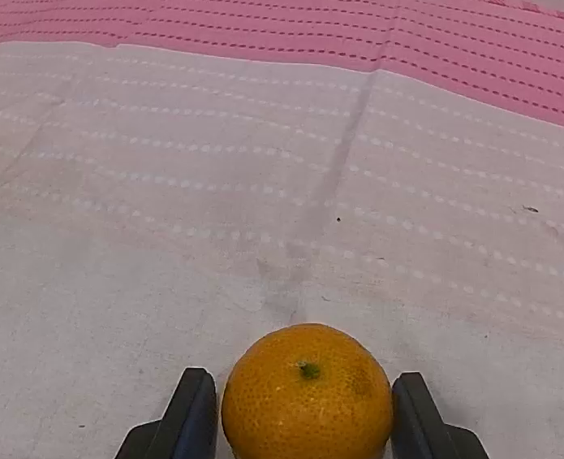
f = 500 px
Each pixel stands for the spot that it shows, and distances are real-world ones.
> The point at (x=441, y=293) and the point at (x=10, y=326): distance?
I'd say 0.136 metres.
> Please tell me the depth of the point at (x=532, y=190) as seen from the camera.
That's 0.179 metres.
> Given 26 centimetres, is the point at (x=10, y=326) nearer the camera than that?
Yes.
